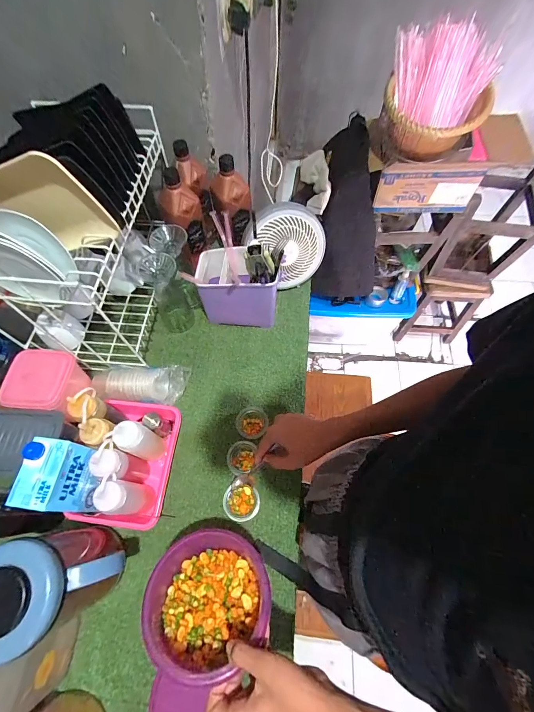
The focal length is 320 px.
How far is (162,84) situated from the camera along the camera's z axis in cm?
56.7

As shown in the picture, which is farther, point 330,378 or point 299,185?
point 330,378

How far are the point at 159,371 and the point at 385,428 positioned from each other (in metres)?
0.432

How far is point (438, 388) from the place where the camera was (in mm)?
440

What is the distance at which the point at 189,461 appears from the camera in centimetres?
61.9

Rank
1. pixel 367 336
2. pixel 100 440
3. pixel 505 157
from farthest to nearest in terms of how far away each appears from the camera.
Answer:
pixel 367 336 → pixel 505 157 → pixel 100 440

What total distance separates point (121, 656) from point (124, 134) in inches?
34.14

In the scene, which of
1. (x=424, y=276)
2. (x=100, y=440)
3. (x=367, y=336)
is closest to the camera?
(x=100, y=440)

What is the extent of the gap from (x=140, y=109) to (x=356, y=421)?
674 mm

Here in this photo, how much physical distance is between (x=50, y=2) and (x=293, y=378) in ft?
2.518

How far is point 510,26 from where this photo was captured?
5.122 ft

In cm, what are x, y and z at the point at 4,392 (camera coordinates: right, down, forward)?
(-45.8, 6.4, 53.3)

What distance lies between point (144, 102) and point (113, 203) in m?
0.260

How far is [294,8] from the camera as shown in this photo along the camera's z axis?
1.012 metres

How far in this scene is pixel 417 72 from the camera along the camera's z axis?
0.847m

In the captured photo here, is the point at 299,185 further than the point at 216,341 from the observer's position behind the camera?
Yes

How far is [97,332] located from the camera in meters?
0.693

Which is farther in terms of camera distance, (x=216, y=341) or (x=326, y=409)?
(x=326, y=409)

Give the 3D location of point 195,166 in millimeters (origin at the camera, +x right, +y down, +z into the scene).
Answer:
(-155, -408, 675)

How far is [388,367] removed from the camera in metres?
1.790

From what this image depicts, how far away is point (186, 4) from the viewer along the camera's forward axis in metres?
0.475

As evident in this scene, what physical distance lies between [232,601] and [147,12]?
2.884 feet

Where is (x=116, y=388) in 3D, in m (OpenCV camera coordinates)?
(-0.309, 0.066, 0.631)
